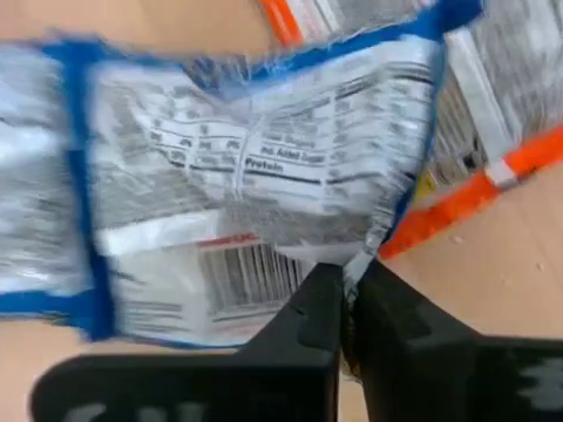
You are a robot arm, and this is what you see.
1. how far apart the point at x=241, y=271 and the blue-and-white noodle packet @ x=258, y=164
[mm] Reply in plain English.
About 38 millimeters.
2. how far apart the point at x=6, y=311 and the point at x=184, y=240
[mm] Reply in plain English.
About 79 millimeters.
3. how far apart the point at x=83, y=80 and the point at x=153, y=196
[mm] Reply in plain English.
About 48 millimeters.
